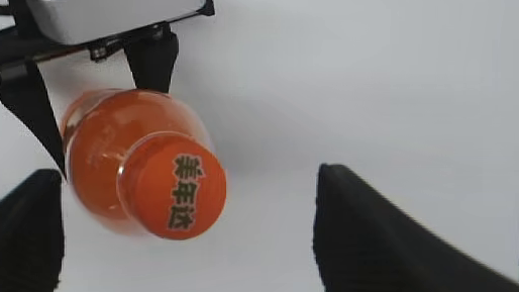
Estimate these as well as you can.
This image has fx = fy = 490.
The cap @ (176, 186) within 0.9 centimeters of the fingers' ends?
No.

